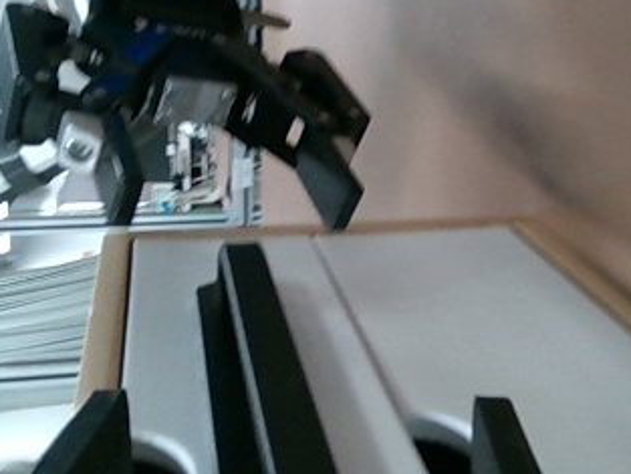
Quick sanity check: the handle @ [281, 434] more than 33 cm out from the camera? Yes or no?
no
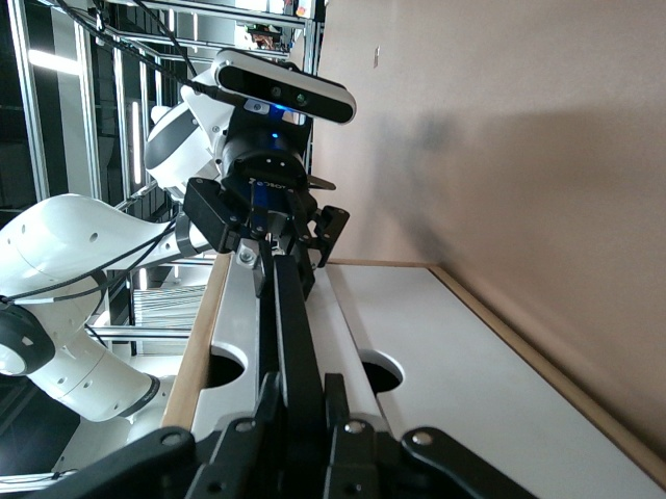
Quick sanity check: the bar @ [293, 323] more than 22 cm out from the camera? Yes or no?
no
